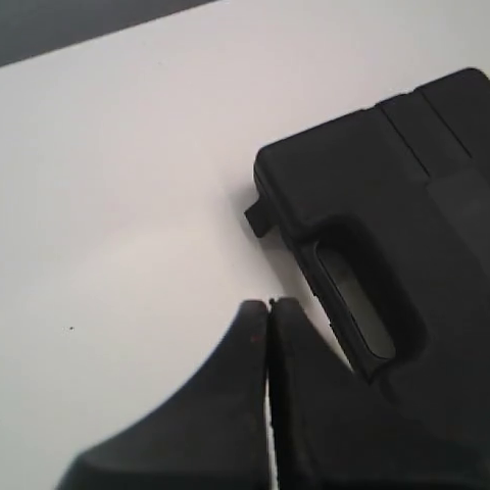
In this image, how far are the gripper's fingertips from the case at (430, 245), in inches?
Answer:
about 9.6 inches
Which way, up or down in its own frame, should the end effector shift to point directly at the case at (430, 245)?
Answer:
down
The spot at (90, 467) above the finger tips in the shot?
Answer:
no
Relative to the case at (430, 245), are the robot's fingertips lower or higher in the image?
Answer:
lower
